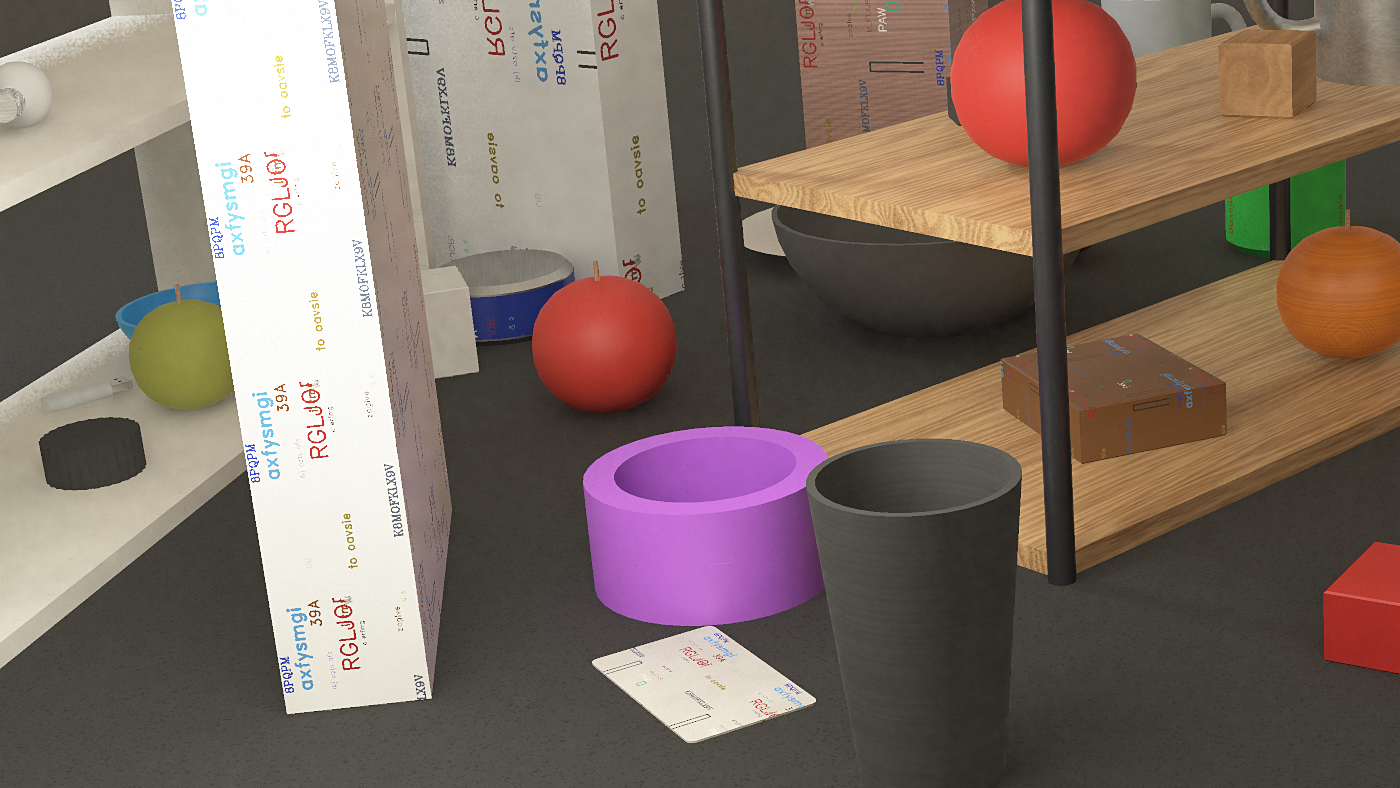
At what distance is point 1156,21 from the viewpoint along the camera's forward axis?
5.055 feet

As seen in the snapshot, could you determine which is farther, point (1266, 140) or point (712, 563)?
point (1266, 140)

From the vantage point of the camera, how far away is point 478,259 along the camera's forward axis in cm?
137.5

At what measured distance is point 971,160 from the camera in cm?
102.9

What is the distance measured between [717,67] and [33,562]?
375 mm

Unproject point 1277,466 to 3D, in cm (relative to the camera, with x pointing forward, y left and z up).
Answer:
(102.6, -25.3, -3.2)

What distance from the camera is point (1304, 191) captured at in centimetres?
133.2

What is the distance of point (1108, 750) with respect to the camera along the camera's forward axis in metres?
0.81

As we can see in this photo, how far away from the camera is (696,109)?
1900mm

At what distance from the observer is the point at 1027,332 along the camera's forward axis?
1.26 m

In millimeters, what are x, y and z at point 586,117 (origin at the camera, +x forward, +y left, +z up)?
(1334, 65, 157)

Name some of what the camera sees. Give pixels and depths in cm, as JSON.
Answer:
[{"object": "card", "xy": [703, 684], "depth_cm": 88.6}, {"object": "cap", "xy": [92, 453], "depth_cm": 112.4}]

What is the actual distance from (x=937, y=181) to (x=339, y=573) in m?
0.31

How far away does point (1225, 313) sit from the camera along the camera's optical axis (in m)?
1.23

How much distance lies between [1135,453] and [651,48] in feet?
1.43

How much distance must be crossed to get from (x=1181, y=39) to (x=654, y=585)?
760 millimetres

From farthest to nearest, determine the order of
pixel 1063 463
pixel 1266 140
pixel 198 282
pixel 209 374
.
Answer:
pixel 198 282, pixel 209 374, pixel 1266 140, pixel 1063 463
